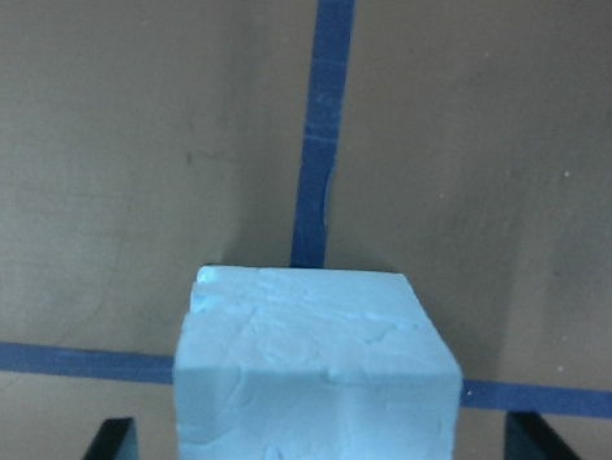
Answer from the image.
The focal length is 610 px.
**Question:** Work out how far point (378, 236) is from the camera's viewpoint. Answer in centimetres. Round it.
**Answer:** It's about 18 cm away.

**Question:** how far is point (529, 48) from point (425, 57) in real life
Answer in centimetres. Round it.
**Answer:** roughly 3 cm

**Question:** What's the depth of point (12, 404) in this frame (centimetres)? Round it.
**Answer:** 19 cm, roughly.

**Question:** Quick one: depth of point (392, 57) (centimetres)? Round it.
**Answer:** Depth: 16 cm.

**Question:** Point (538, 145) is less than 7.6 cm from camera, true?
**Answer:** Nope

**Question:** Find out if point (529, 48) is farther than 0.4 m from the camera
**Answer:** Nope

